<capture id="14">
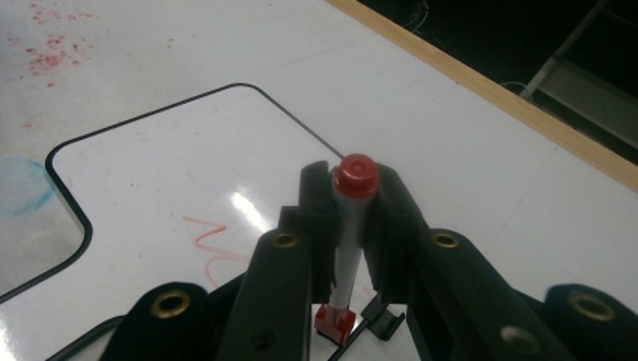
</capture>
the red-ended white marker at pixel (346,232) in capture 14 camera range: 3.7 inches
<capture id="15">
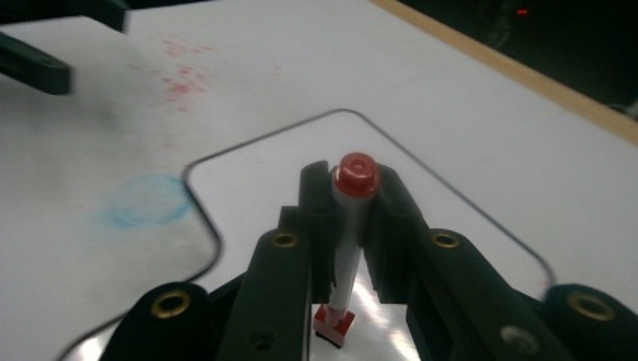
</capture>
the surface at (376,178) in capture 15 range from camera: 3.4 inches
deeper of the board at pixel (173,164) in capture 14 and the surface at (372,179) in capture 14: The board at pixel (173,164) in capture 14
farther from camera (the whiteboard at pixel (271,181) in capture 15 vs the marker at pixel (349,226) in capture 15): The whiteboard
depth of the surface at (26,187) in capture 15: 8.2 inches
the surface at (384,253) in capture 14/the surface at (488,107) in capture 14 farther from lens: The surface at (488,107) in capture 14
